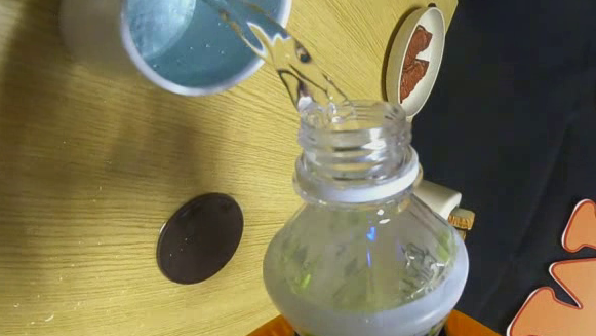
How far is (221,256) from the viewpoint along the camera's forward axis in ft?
1.036

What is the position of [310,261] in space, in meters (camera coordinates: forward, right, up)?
(0.088, 0.003, -0.029)

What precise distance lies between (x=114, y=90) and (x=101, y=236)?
0.109 m

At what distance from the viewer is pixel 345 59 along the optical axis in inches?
14.06

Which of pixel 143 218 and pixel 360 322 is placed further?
pixel 143 218

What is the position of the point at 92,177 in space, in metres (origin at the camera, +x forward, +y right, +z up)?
(0.183, -0.131, -0.006)

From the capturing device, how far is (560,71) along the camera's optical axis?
0.499 meters

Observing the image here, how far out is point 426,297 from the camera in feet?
0.252

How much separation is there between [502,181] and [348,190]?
596mm

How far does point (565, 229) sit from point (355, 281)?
0.616 metres

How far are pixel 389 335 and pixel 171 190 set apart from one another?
0.206 m

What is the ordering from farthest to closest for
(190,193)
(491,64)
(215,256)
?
1. (491,64)
2. (215,256)
3. (190,193)

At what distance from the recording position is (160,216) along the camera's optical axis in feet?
0.788

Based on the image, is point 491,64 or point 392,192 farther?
point 491,64

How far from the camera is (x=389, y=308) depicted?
0.250ft

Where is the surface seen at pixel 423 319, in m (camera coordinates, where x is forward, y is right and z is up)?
(0.076, 0.031, -0.046)

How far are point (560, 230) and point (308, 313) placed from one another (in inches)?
24.33

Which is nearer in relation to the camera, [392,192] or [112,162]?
[392,192]

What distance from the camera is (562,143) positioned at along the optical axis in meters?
0.489

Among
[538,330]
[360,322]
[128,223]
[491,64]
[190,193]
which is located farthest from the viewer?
[491,64]

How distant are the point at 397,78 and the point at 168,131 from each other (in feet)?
1.122

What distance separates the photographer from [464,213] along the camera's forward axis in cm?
49.8

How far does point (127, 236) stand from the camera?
21.9 centimetres
